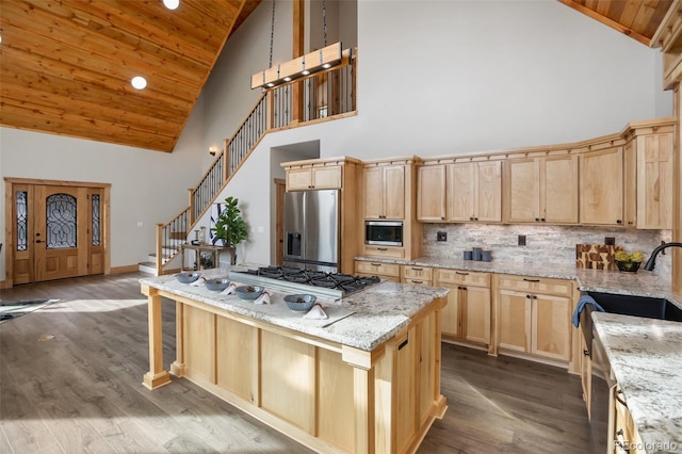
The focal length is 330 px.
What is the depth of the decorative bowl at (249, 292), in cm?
218.8
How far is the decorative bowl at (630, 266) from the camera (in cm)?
306.8
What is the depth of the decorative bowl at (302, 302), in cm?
193.3
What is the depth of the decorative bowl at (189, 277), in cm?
266.2
